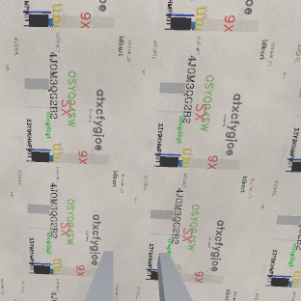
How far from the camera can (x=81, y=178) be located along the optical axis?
205mm

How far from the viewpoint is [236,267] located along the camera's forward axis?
222 millimetres

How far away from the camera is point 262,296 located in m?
0.227

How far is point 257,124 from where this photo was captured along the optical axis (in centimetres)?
20.5

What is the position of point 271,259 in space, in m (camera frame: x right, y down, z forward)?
(0.059, 0.055, 0.222)

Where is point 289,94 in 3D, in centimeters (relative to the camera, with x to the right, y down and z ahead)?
(5.9, -2.4, 20.3)

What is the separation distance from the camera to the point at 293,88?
0.202 m

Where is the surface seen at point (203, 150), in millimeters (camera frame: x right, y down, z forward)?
(24, 1, 206)

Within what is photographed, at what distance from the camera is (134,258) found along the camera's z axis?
0.712 feet

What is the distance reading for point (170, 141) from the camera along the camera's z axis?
0.204 m

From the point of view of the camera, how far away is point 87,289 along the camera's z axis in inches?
8.64

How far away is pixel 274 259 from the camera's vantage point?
22.2cm
